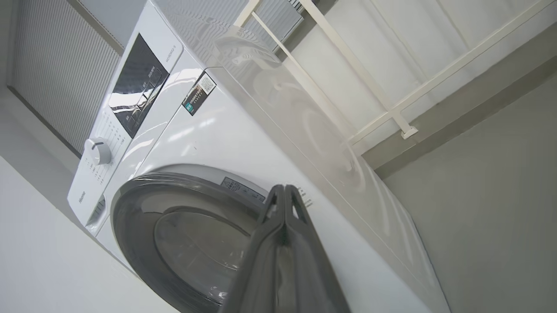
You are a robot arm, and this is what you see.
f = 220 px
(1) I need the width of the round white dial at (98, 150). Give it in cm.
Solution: 4.6 centimeters, roughly.
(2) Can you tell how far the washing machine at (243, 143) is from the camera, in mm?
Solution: I'd say 324 millimeters.
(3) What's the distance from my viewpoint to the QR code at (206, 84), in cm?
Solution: 30.7 centimeters.
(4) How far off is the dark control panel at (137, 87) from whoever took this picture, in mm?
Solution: I'd estimate 353 millimeters.
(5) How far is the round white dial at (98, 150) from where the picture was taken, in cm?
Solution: About 41.0 centimeters from the camera.
